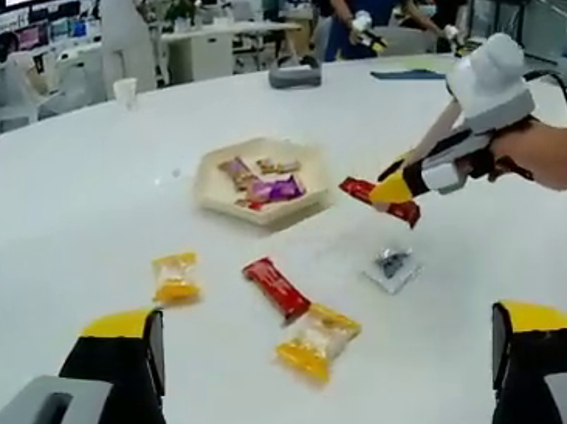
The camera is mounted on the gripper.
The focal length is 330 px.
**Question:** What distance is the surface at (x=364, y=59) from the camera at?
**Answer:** 136.1 centimeters

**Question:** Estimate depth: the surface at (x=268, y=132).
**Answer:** 66.9 centimeters

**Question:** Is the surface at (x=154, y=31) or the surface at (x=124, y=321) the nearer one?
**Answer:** The surface at (x=124, y=321)

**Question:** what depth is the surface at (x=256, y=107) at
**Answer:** 80.6 centimeters

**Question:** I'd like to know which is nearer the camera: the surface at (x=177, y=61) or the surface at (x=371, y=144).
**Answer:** The surface at (x=371, y=144)

